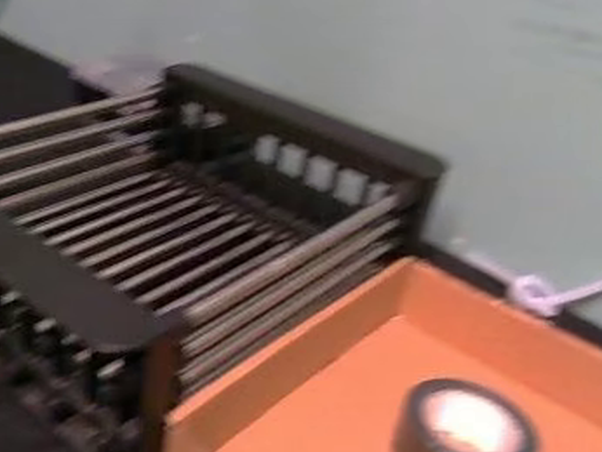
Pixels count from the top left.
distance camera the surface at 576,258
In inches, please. It's about 18.0 in away.
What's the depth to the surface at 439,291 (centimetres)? 40.2 cm from the camera.
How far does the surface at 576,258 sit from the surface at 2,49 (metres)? Looks like 0.644 m.
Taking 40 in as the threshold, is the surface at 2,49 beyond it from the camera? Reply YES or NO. NO
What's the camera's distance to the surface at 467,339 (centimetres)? Approximately 39.9 cm.
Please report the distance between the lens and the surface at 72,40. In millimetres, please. It's 752 mm away.
